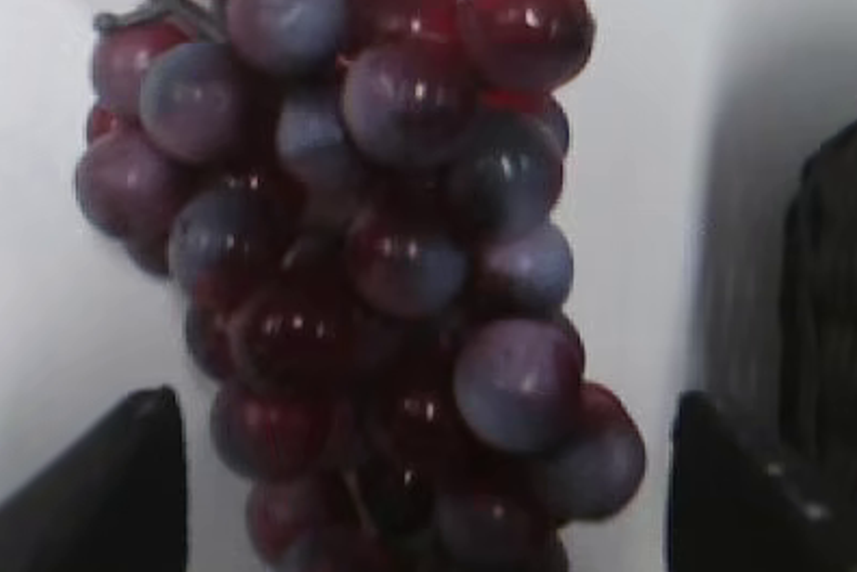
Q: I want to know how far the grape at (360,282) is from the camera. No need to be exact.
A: About 15 cm
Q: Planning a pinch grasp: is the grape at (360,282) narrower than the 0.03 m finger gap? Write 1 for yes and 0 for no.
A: 1
